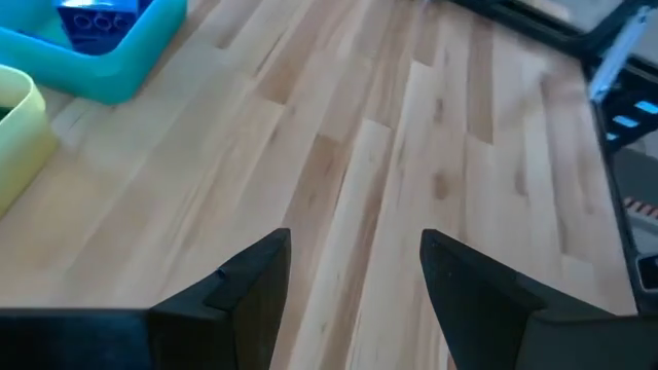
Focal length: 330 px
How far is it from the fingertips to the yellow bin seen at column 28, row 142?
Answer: 0.273 m.
